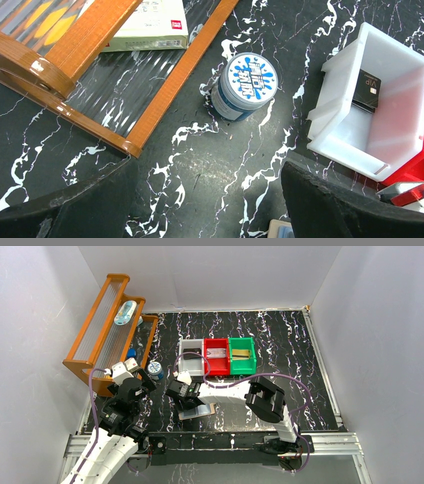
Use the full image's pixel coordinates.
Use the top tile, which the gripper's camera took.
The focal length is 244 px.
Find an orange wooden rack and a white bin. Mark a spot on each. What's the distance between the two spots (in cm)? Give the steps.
Orange wooden rack: pixel (62, 53), depth ≈ 14.4 cm
White bin: pixel (367, 90), depth ≈ 37.8 cm
Offset in the image plane ≈ 33.5 cm
Depth offset = 37.8 − 14.4 = 23.4 cm
Total distance = √(offset in the image plane² + depth offset²) = √(33.5² + 23.4²) = 40.9 cm
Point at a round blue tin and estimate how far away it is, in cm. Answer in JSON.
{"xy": [243, 89], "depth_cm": 26.8}
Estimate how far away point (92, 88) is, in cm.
29.7
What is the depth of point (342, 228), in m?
0.08
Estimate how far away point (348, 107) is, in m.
0.29
